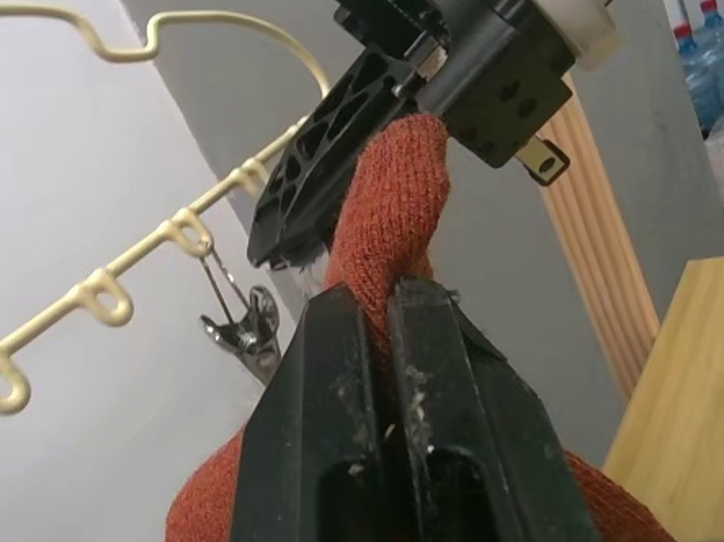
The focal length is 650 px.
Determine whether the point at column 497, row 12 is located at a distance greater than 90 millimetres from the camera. yep
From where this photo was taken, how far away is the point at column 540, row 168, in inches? It's 7.6 inches away.
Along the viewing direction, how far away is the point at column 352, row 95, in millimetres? I'd estimate 166 millimetres.
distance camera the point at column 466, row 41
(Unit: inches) Around 5.8 inches.
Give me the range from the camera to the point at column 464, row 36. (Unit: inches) I'd estimate 5.8 inches.
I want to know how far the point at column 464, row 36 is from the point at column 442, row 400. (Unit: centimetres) About 10.5 centimetres apart.
